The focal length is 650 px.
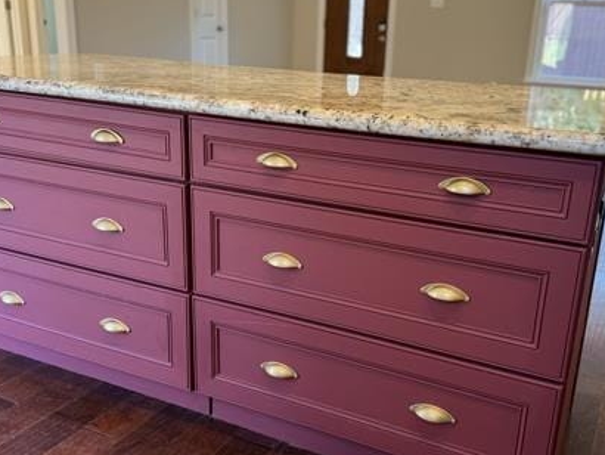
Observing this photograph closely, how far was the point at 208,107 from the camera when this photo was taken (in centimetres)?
144

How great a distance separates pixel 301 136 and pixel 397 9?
264 inches

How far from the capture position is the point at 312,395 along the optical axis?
1.57m

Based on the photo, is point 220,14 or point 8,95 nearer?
point 8,95

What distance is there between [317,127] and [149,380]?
0.93 m

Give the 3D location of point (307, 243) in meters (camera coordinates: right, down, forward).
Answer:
(0.01, 0.04, 1.47)

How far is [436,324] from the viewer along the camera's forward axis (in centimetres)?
138

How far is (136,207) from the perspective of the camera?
5.44ft

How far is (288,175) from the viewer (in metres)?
1.44

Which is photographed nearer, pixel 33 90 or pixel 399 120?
pixel 399 120

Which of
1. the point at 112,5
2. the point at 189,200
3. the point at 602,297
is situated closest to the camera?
the point at 189,200

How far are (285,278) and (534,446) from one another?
66 centimetres

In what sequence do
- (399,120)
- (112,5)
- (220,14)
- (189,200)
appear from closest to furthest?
(399,120) < (189,200) < (112,5) < (220,14)

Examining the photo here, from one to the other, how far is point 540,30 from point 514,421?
6.51m

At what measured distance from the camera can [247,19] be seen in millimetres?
7284

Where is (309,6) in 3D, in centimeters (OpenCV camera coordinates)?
(9, -272, 805)

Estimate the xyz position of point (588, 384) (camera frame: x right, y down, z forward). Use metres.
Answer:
(0.92, 0.50, 2.04)

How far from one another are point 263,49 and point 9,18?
2767mm

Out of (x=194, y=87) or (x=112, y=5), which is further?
(x=112, y=5)

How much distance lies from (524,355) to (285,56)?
7.30 m

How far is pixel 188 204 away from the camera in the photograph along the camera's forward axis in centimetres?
159

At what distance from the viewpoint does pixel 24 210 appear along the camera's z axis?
1.86 metres

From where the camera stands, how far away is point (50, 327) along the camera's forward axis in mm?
1944
